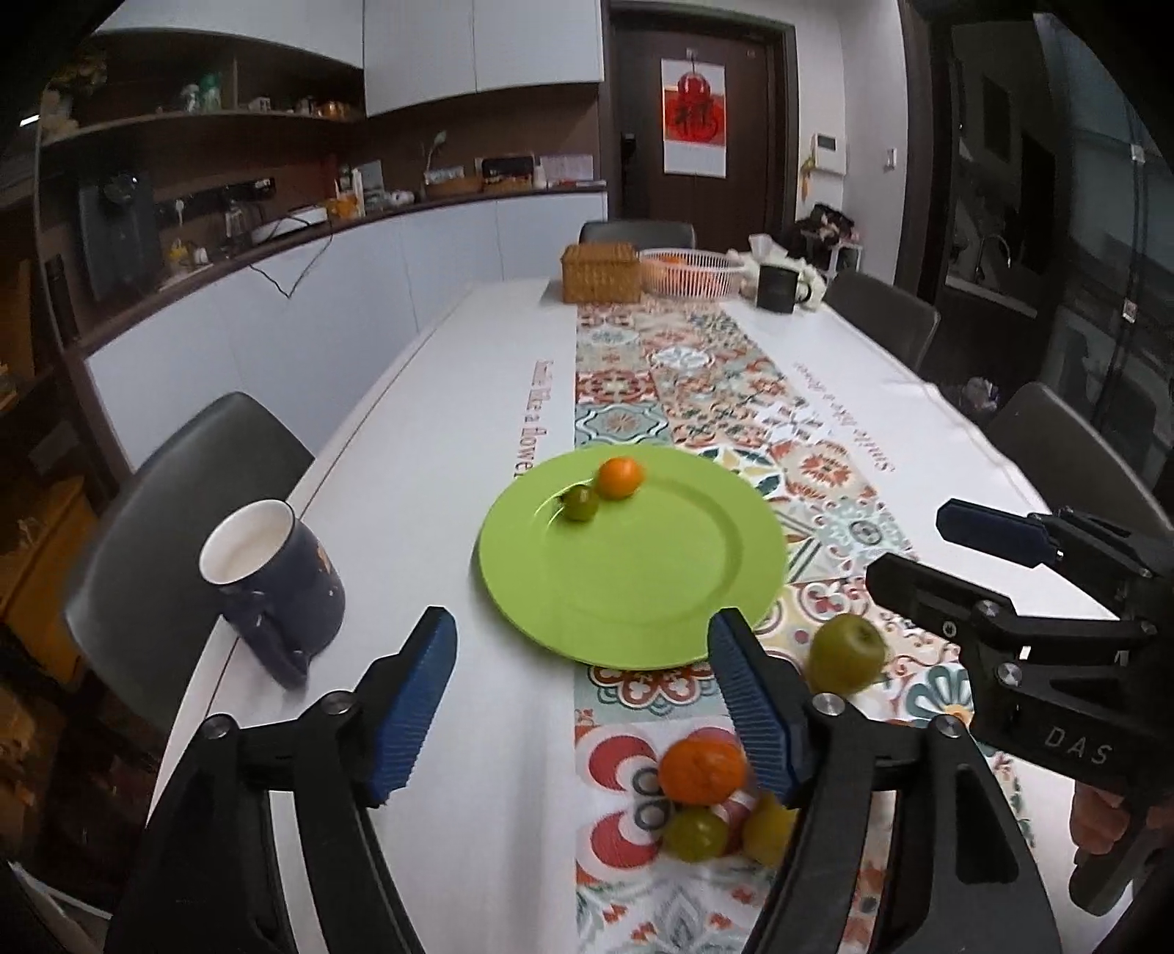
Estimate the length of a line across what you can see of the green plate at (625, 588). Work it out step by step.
True size ≈ 21.3 cm
Opposite edges: (478, 557), (785, 557)
Apparent size = 785 - 478 = 307 px
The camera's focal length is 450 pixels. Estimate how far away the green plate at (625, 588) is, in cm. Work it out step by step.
Distance = focal length · true size / apparent size = 450 · 21.3 / 307 = 31.2 cm
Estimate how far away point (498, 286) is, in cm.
103.7
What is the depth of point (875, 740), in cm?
6.5
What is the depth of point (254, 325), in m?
0.821
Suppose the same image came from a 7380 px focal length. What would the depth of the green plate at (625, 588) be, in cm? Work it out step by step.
Distance = focal length · true size / apparent size = 7380 · 21.3 / 307 = 512.0 cm
